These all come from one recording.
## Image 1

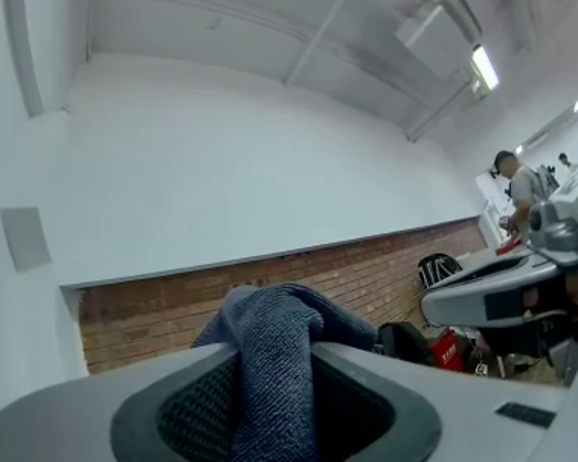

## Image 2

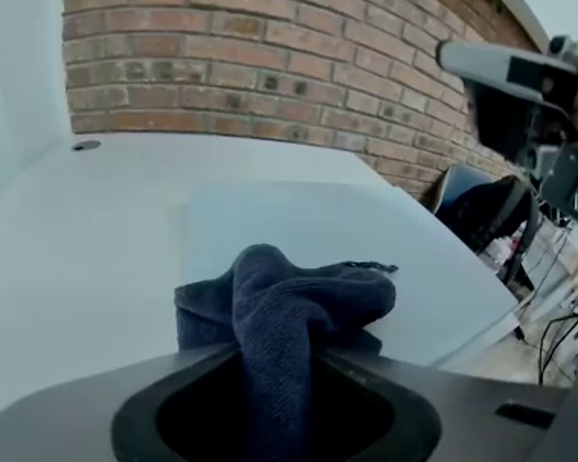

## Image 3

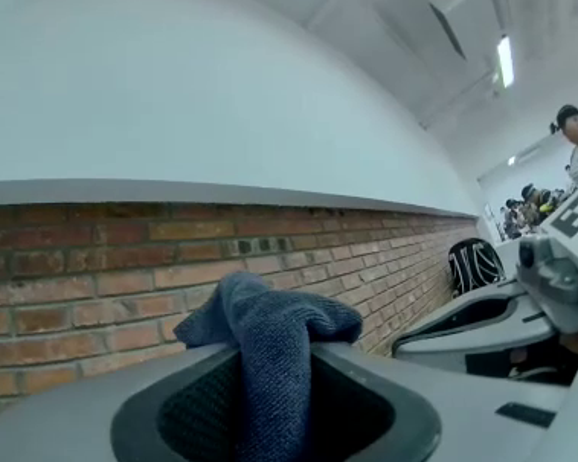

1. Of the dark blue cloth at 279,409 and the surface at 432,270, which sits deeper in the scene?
surface at 432,270
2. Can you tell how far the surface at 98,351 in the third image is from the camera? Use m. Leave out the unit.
0.33
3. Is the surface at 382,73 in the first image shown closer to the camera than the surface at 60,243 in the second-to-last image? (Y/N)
N
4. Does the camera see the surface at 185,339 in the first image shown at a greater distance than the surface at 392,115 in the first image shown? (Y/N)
N
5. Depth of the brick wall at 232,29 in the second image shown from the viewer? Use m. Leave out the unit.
0.41
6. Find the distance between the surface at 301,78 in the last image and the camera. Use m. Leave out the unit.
1.01
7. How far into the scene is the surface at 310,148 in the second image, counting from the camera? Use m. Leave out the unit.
0.63
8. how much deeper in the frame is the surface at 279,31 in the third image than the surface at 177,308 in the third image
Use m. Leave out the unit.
0.75
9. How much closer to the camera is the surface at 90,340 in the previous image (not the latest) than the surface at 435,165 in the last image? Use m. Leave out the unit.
2.12
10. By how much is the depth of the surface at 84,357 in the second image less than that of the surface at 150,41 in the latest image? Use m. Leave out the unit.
0.40
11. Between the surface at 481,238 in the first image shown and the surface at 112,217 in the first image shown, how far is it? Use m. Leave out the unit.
4.80
